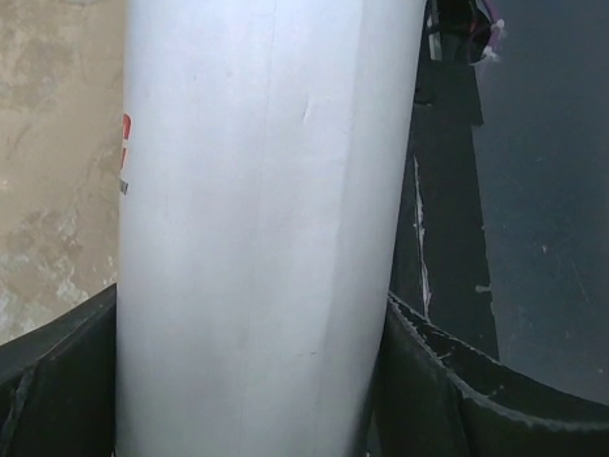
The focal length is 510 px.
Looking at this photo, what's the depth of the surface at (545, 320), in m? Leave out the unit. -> 0.367
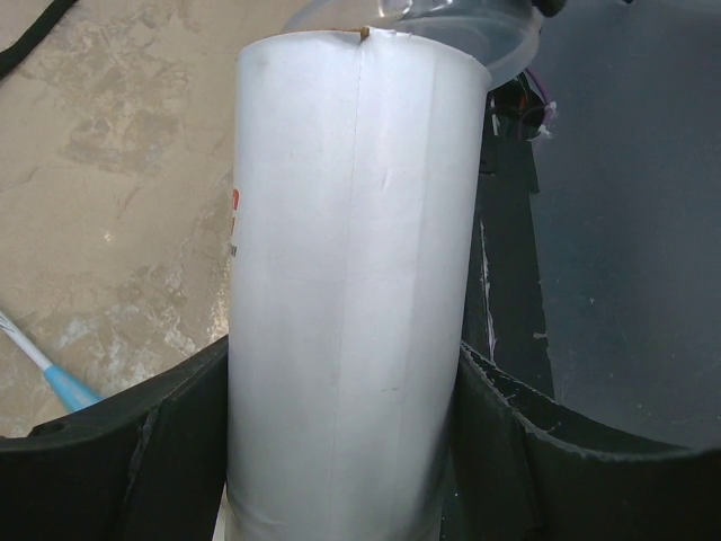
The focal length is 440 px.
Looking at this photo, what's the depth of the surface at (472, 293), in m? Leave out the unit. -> 0.365
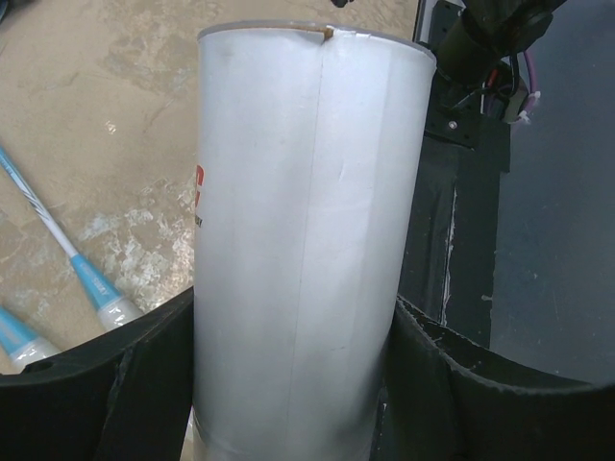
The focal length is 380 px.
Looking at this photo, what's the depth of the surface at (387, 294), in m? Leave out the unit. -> 0.102
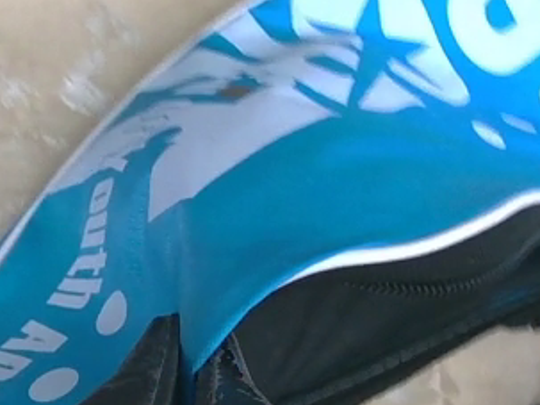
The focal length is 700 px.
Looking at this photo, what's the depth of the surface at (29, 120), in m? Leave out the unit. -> 0.335
